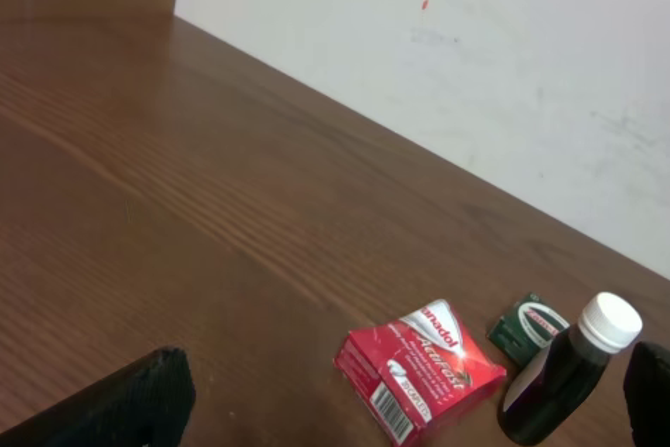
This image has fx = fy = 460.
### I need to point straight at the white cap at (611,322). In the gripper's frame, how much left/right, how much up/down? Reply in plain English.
Shift 120 mm right and 99 mm down.

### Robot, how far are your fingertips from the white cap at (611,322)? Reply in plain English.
It's 204 mm.

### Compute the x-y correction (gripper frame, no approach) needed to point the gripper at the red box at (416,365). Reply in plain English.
It's 11 mm right and 132 mm down.

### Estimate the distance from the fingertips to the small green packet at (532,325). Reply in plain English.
The gap is 295 mm.

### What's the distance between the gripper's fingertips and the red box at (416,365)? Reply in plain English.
Close to 187 mm.

